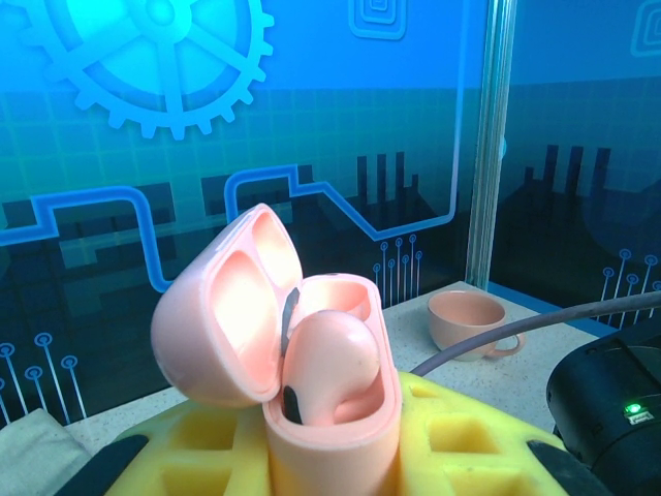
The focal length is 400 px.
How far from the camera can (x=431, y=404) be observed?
6.9 centimetres

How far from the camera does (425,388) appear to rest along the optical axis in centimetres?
7.6

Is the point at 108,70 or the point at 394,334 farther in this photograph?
the point at 394,334

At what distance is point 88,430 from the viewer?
50.4 centimetres

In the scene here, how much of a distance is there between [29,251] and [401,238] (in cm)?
58.0

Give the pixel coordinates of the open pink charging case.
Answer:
[227, 331]

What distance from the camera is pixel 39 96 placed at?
0.424m

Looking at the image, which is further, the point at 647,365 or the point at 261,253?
the point at 647,365

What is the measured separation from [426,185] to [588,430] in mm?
666

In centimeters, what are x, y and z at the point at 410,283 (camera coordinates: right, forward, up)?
(16.4, 82.5, -7.4)

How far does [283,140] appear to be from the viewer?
593 millimetres

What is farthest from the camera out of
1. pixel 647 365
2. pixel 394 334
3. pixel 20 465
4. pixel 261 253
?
pixel 394 334

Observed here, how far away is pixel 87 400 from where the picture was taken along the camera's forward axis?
1.719 ft

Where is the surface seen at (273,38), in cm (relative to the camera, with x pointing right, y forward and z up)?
(-7.8, 54.7, 28.6)

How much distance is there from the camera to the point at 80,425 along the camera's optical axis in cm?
51.5

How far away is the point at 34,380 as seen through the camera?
1.593ft

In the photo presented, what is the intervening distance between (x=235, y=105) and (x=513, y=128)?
54.8 cm

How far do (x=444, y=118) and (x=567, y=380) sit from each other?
2.219 ft
